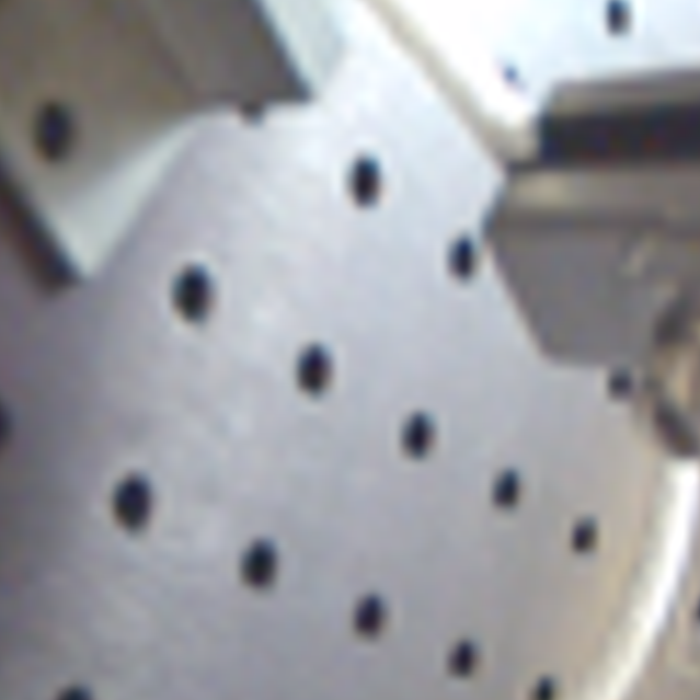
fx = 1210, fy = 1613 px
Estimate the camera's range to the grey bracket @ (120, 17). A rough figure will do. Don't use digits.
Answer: one hundred sixty-one millimetres
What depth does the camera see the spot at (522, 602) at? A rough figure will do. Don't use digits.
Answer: two hundred twenty-eight millimetres
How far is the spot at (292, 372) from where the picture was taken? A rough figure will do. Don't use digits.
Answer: one hundred eighty-nine millimetres
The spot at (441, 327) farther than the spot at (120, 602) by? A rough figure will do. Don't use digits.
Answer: thirty-six millimetres
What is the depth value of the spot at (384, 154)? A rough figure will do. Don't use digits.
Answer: one hundred ninety-seven millimetres
